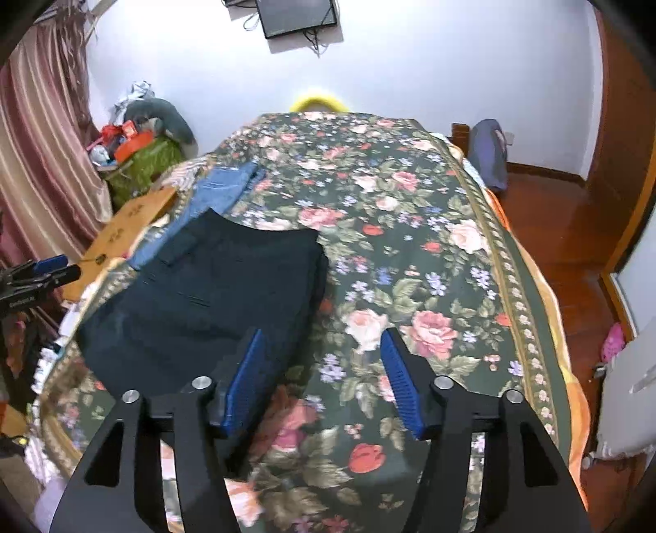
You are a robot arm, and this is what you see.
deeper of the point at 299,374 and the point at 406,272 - the point at 406,272
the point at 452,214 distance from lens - 31.2 cm
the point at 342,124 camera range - 61.3 cm
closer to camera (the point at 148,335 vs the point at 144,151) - the point at 148,335
